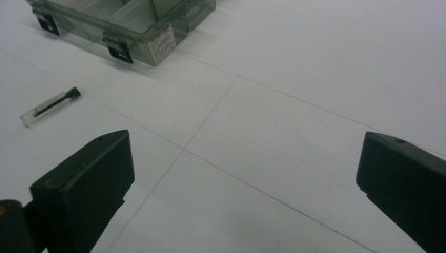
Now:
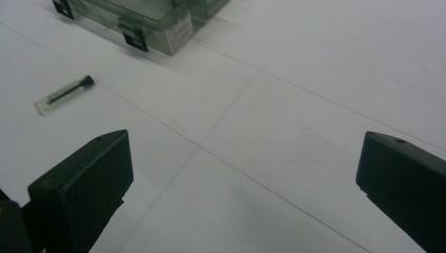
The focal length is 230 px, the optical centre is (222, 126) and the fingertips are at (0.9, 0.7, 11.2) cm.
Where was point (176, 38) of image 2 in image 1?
[159, 49]
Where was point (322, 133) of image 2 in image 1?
[303, 133]
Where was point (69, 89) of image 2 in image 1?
[56, 101]
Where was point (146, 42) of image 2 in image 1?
[131, 54]
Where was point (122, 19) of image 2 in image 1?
[107, 33]
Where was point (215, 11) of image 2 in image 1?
[195, 24]
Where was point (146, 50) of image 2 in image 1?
[131, 61]
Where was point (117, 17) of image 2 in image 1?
[101, 31]
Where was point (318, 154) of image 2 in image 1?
[300, 153]
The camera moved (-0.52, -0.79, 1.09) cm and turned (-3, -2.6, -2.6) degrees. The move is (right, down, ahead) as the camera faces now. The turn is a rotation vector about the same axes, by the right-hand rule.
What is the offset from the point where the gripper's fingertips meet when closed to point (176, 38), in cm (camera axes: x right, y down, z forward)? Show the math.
Match in image 1: (159, 49)
Lens distortion: small
Corrected for the turn = (159, 49) rotated by (3, 2.6, 2.6) degrees = (173, 34)
Parallax in y = 34 - 38 = -4 px, too small to triangulate
Estimated depth ~ 21.7 cm
Right of the camera = (x - centre x) * depth / focal length = (176 - 222) * 21.7 / 230 = -4.3 cm
Down from the camera = (y - centre y) * depth / focal length = (38 - 126) * 21.7 / 230 = -8.3 cm
Offset = (right, down, depth) - fingertips = (-4.3, -8.3, 21.7) - (0.9, 0.7, 11.2) = (-5.2, -9.0, 10.5) cm
Between the fingers? no
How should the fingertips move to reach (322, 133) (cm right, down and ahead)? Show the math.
Match in image 1: (303, 133)
Lens distortion: small
Corrected for the turn = (303, 133) rotated by (3, 2.6, 2.6) degrees = (315, 125)
Parallax in y = 125 - 133 = -8 px, too small to triangulate
Estimated depth ~ 17.9 cm
Right of the camera = (x - centre x) * depth / focal length = (322 - 222) * 17.9 / 230 = 7.8 cm
Down from the camera = (y - centre y) * depth / focal length = (133 - 126) * 17.9 / 230 = 0.5 cm
Offset = (right, down, depth) - fingertips = (7.8, 0.5, 17.9) - (0.9, 0.7, 11.2) = (6.9, -0.2, 6.7) cm
Between the fingers? no
